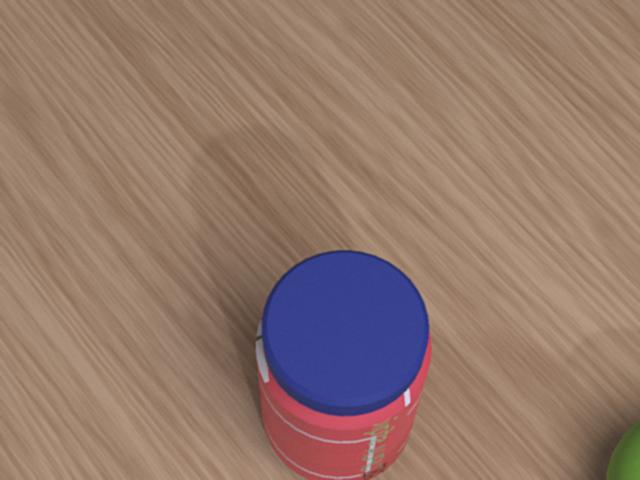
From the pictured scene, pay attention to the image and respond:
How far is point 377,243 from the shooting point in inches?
20.88

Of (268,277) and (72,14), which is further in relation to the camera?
(72,14)

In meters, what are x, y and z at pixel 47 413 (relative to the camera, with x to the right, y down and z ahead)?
(-0.114, 0.073, 0.494)

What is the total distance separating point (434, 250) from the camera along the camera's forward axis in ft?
1.736

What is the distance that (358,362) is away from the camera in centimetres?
39.5

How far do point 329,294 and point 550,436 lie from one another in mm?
142

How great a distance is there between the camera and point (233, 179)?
544 mm

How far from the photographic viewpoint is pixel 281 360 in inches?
15.57

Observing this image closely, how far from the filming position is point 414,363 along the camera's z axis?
1.298 feet

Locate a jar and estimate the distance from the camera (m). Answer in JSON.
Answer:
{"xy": [342, 364], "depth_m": 0.395}

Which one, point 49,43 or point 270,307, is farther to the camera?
point 49,43

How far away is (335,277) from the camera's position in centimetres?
40.9

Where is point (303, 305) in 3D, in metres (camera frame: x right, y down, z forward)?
(-0.006, 0.022, 0.404)

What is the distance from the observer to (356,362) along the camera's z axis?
0.395m

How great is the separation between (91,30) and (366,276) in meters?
0.242

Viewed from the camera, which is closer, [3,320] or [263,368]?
[263,368]

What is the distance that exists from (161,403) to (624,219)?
22.4 centimetres

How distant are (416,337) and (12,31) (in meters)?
0.290
